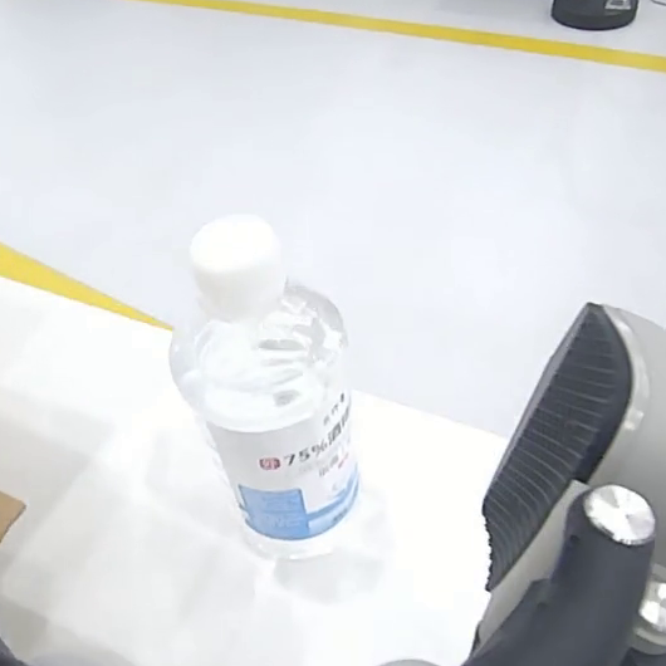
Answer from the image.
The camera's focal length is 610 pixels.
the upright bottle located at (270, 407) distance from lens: 215 millimeters
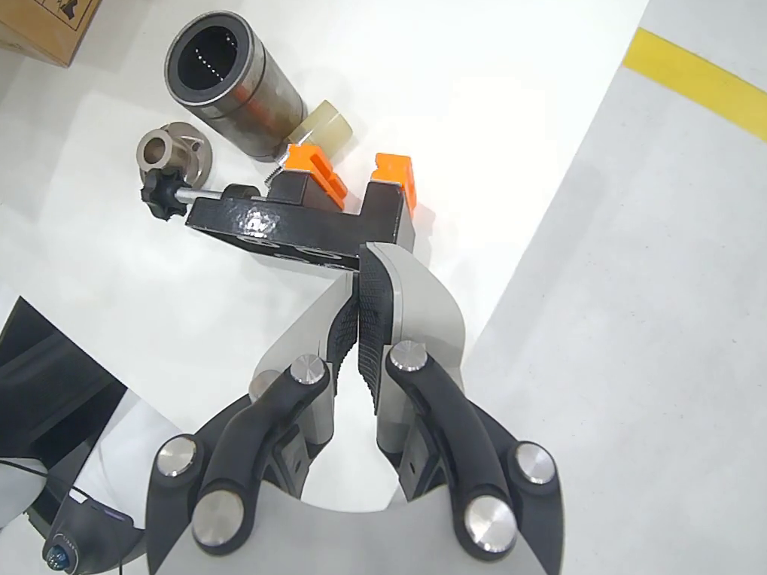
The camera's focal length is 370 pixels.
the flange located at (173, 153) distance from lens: 230 millimeters
